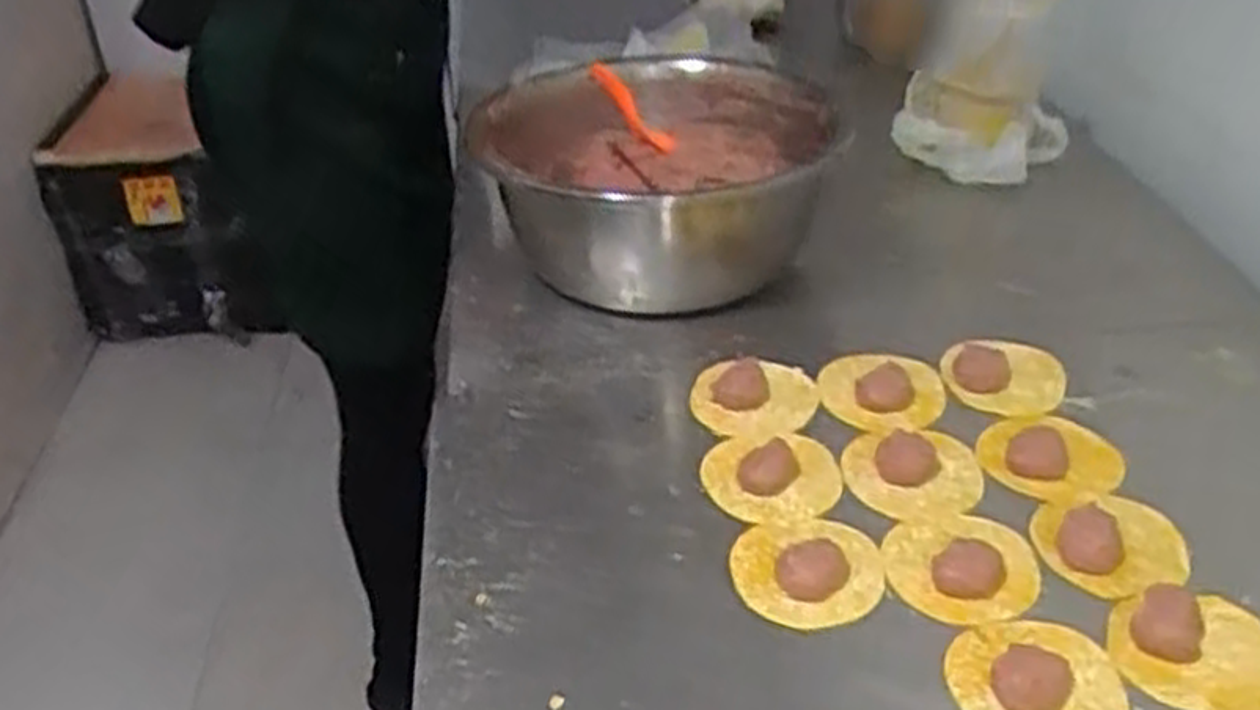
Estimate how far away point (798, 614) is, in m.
0.639
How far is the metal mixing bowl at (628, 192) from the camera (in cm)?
97.0
